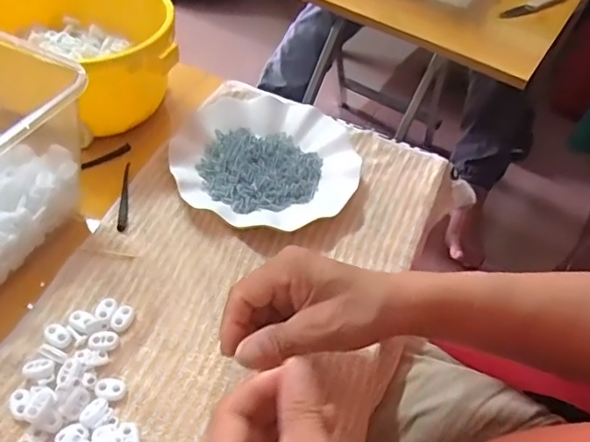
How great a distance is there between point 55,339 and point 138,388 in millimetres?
74

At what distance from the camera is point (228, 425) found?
0.277 metres

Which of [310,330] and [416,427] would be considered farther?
[416,427]

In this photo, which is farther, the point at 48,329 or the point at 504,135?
the point at 504,135

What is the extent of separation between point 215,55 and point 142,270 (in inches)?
59.29

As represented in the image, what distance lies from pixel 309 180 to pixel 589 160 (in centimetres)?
110.3

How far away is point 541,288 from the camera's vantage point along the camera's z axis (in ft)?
1.282

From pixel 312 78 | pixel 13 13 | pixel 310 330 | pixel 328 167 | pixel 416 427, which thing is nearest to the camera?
pixel 310 330

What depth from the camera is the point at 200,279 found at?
1.440ft

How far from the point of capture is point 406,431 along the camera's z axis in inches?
17.29

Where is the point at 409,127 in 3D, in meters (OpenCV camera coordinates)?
(0.318, -0.260, 1.509)

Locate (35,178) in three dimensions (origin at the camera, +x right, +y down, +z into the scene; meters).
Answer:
(-0.210, -0.034, 0.415)

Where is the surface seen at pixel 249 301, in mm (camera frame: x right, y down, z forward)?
(-30, 53, 337)

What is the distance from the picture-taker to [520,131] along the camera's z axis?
1.419m

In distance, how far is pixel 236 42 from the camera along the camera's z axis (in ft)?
5.749

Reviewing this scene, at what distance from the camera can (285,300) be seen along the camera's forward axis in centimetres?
35.4

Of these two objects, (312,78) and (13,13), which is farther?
(312,78)

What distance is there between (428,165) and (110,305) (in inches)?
14.50

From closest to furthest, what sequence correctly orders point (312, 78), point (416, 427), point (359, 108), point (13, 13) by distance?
1. point (416, 427)
2. point (13, 13)
3. point (312, 78)
4. point (359, 108)

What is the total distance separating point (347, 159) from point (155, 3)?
0.854 ft

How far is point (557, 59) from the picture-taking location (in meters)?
1.513

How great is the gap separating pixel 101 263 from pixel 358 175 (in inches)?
10.66

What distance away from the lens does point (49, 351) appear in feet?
1.205
